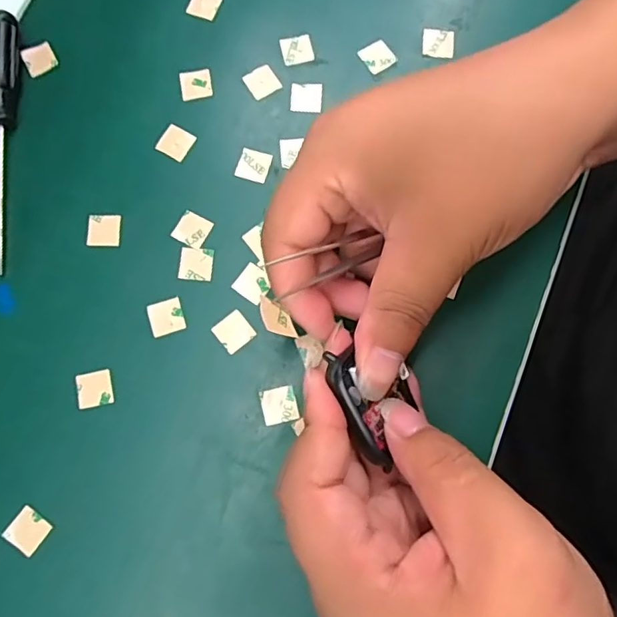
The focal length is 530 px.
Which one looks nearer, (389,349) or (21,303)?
(389,349)

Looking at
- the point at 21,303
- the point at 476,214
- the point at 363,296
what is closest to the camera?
the point at 476,214

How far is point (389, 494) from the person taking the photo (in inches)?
7.74

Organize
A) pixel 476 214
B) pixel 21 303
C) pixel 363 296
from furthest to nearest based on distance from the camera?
1. pixel 21 303
2. pixel 363 296
3. pixel 476 214

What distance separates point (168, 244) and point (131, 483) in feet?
0.359

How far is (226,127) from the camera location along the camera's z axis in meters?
0.264

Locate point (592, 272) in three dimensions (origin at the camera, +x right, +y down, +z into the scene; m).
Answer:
(0.162, -0.020, 0.307)

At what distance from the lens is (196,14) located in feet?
0.913

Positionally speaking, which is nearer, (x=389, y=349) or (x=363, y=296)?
(x=389, y=349)

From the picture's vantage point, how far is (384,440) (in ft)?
0.638

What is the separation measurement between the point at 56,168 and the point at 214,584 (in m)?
0.206

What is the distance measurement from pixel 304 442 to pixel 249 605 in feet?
0.296

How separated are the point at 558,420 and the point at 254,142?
8.88 inches

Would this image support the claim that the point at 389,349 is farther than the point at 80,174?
No

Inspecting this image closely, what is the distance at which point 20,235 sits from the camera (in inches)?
9.92

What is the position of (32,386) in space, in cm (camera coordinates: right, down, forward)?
(-12.5, 3.5, 23.7)

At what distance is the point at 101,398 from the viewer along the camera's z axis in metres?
0.236

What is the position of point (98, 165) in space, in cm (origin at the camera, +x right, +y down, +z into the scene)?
(-10.3, -7.0, 26.0)

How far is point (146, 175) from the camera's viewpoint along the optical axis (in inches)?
10.21

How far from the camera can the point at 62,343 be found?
24.1cm

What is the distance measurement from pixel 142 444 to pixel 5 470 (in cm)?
6.1

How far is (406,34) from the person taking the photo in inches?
10.83

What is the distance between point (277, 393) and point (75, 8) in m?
0.227
